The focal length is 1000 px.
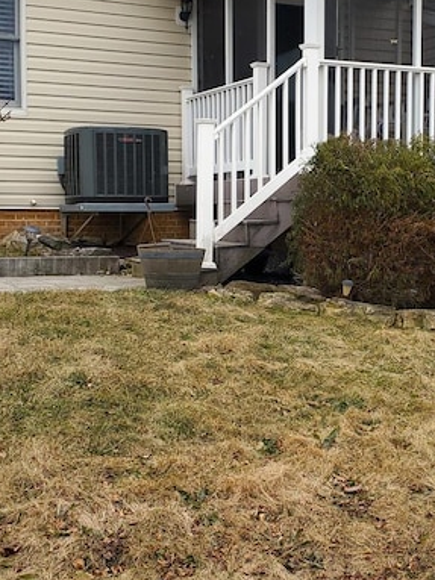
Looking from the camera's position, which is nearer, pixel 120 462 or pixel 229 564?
pixel 229 564

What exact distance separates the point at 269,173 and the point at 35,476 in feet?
19.2

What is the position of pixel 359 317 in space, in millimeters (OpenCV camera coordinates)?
(1047, 200, 7320)

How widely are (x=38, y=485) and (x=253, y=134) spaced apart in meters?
6.40

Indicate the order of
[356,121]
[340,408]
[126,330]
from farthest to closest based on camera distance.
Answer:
[356,121]
[126,330]
[340,408]

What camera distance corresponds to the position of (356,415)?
15.9 feet

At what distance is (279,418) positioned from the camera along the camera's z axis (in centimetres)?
478

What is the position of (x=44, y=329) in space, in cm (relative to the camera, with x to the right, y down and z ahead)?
(-104, 24, 619)

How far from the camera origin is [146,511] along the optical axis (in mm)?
3669

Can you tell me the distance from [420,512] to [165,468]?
103 cm

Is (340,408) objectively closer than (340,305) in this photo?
Yes

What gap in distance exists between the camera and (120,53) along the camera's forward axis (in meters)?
11.2

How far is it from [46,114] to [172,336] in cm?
539

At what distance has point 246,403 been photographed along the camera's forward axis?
16.3 ft

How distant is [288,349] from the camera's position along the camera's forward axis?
608cm

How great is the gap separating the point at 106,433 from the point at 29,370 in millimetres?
969

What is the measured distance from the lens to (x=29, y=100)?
10787 millimetres

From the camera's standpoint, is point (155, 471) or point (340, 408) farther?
point (340, 408)

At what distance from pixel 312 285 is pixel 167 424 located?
3.70 m

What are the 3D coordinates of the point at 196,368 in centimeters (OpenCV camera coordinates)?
(-11, 42, 546)

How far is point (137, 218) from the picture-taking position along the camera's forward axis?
36.9 feet

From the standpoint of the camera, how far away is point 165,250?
818 centimetres

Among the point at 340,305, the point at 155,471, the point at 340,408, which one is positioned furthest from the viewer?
the point at 340,305
